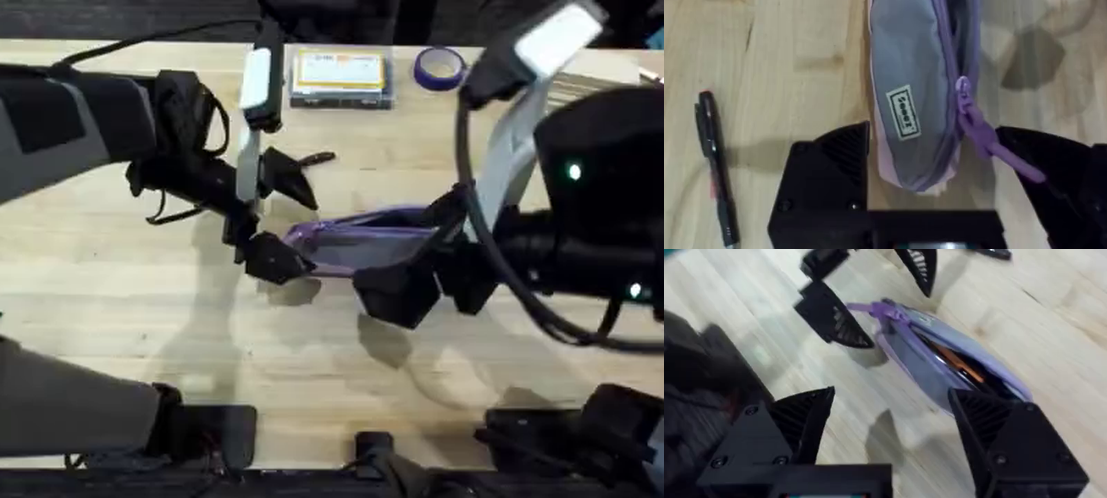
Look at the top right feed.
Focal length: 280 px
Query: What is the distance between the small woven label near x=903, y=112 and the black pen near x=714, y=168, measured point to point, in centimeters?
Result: The vector from the small woven label near x=903, y=112 to the black pen near x=714, y=168 has a length of 16.0 centimeters.
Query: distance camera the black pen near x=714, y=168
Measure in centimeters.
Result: Measured from the camera, the black pen near x=714, y=168 is 22.6 centimeters away.
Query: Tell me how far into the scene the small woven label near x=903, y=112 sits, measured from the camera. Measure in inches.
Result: Looking through the camera, the small woven label near x=903, y=112 is about 8.3 inches away.
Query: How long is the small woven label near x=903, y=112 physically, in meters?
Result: Based on the photo, the length of the small woven label near x=903, y=112 is estimated at 0.039 meters.
